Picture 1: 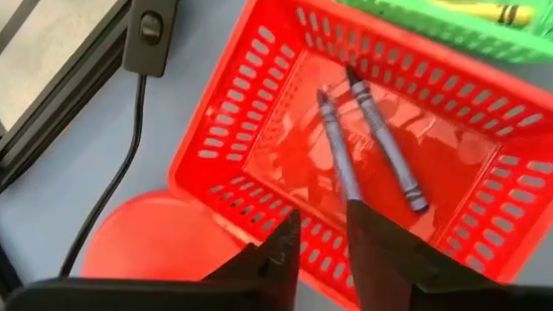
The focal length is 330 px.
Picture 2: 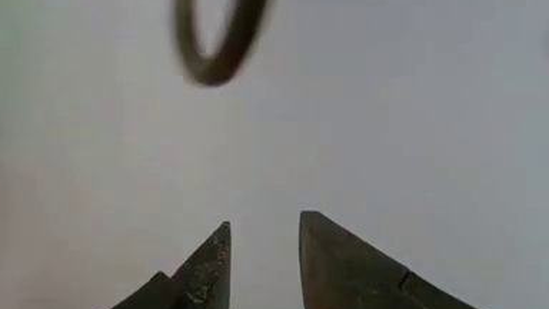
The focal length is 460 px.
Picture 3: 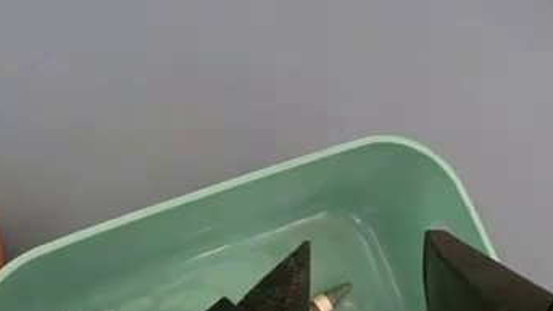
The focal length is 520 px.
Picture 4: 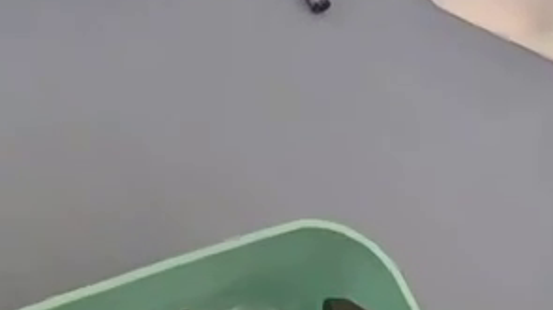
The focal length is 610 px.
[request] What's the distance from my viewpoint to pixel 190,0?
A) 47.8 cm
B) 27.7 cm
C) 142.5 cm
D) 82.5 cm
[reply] B)
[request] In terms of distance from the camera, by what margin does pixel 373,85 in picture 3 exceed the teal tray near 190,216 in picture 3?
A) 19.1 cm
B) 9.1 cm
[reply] B)
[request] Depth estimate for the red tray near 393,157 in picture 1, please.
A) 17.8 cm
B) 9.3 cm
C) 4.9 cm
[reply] A)
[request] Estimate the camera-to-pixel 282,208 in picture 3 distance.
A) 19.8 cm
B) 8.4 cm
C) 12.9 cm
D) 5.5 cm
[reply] A)
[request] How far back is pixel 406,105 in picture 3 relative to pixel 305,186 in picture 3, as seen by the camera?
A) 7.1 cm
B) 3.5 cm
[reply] A)
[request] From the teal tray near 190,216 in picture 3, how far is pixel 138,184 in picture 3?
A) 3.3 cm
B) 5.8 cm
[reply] B)
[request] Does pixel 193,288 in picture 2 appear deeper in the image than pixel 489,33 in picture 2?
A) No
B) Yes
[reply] A)
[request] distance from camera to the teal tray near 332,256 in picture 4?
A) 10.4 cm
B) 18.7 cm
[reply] B)
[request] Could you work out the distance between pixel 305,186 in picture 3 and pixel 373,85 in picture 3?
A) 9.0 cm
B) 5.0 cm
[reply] A)
